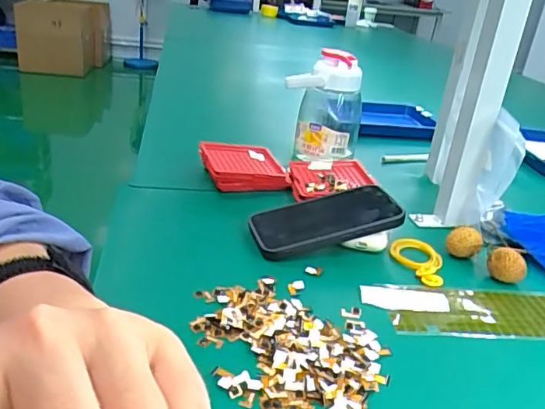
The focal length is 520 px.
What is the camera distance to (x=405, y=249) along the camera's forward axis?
0.582m

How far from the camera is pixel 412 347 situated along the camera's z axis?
0.442 meters

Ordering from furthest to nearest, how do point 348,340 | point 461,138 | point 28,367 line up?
point 461,138 → point 348,340 → point 28,367

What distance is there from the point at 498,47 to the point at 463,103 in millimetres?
125

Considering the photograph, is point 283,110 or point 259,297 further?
point 283,110

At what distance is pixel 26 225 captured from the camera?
0.958ft

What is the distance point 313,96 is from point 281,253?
0.339 metres

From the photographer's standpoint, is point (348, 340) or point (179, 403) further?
point (348, 340)

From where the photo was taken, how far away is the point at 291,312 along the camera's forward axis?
1.476 ft

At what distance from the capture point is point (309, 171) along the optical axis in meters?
0.700

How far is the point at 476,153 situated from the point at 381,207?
0.452 feet

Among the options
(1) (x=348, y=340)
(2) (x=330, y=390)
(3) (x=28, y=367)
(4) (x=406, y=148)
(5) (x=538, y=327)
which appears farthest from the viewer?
(4) (x=406, y=148)

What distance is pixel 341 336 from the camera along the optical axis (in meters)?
0.424

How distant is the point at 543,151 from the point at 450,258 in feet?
1.876

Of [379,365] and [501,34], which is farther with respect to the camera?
[501,34]

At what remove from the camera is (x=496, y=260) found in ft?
1.790

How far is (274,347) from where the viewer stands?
403 mm

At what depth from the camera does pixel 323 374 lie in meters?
0.385

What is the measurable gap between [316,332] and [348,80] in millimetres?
439

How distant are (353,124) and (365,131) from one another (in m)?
0.063

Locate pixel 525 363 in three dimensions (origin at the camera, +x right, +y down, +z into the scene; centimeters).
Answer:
(20.9, 13.1, 44.0)

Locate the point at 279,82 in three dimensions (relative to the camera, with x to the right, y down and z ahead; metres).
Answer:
(0.017, -0.293, 1.246)

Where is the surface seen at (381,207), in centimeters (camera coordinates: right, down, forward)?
(11.7, 0.4, 56.5)
